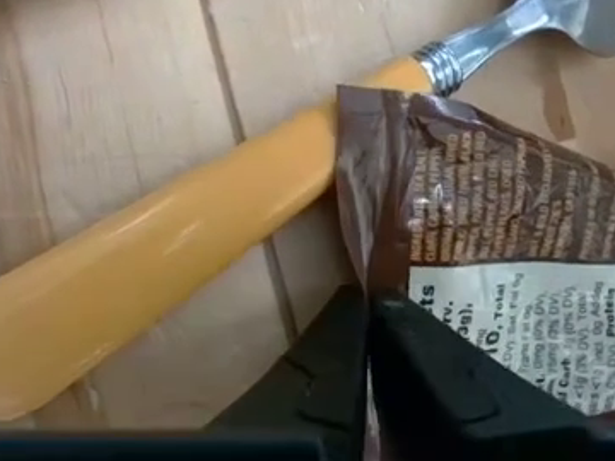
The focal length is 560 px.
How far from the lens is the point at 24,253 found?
85 mm

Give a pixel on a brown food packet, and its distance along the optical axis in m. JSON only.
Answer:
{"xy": [549, 279], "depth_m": 0.104}

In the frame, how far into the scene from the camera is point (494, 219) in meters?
0.102

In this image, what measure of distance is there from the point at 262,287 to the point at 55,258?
0.034m

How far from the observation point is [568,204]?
0.342ft

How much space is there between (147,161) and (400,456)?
6.3cm

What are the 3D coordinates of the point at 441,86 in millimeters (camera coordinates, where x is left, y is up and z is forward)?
(-26, 28, 106)

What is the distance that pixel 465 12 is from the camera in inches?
4.72

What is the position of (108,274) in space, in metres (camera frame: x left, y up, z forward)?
(0.029, -0.006, 0.081)

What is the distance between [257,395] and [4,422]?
41mm

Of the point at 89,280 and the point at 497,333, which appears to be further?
the point at 497,333

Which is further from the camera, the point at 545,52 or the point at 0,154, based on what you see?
the point at 545,52

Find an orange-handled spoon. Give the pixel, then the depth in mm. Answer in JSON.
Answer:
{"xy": [123, 294], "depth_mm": 82}

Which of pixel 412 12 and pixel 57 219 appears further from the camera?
pixel 412 12

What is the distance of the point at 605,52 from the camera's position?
13.0cm

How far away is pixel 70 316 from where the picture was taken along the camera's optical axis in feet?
0.261

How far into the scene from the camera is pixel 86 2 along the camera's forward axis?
90 millimetres

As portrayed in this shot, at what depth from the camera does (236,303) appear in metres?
0.097
